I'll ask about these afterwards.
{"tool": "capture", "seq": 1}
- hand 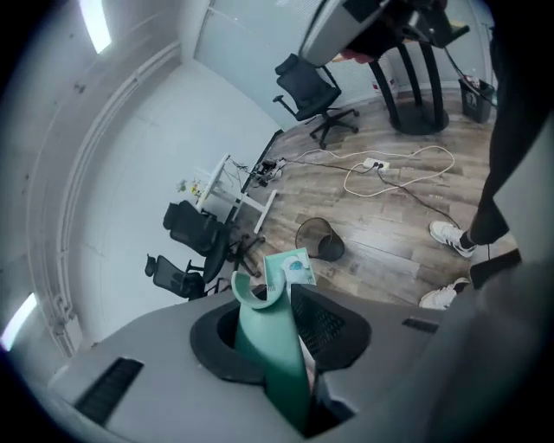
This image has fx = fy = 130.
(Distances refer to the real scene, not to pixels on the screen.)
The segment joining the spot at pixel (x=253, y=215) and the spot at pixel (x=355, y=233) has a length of 142 cm.
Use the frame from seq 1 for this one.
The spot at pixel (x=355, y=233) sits 79 cm from the camera.
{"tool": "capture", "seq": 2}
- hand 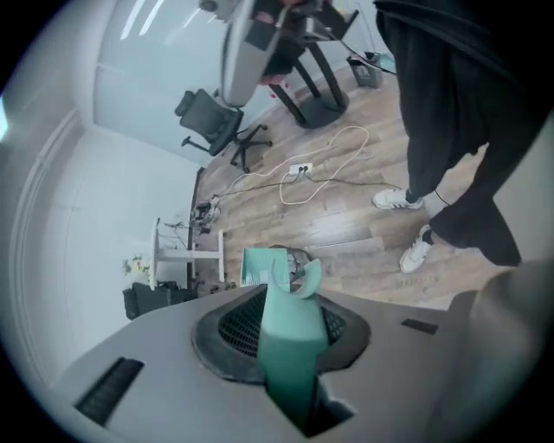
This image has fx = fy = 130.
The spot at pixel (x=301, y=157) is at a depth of 105 cm.
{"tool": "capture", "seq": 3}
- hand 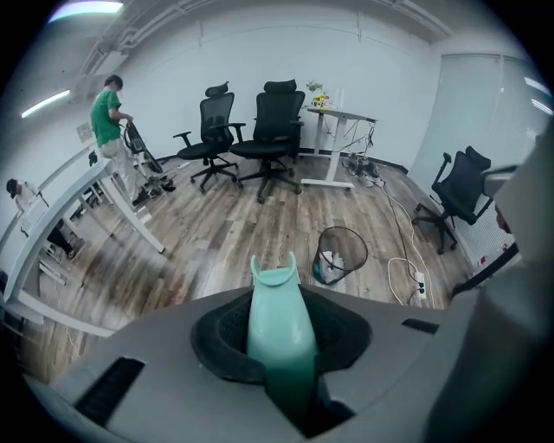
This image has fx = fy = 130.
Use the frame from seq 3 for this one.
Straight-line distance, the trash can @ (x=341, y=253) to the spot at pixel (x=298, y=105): 140 cm.
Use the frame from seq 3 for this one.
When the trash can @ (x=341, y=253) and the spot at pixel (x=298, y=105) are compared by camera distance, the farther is the spot at pixel (x=298, y=105).
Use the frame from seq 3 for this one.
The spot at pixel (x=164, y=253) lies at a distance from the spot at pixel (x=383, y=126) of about 329 cm.
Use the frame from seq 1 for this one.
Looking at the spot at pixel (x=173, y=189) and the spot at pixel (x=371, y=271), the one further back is the spot at pixel (x=173, y=189).
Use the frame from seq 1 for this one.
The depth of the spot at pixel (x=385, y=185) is 74 cm.
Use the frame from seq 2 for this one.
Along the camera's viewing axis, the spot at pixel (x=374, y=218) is 66 cm out.
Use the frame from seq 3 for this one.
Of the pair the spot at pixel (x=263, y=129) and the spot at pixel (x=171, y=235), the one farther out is the spot at pixel (x=263, y=129).
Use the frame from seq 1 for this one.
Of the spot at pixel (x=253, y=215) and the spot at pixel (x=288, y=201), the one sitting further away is the spot at pixel (x=253, y=215).
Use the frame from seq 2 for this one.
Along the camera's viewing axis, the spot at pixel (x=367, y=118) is 75 cm out.
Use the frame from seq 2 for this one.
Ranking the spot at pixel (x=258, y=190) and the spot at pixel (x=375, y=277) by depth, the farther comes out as the spot at pixel (x=258, y=190).
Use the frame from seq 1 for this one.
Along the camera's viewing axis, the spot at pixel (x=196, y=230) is 138 cm out.
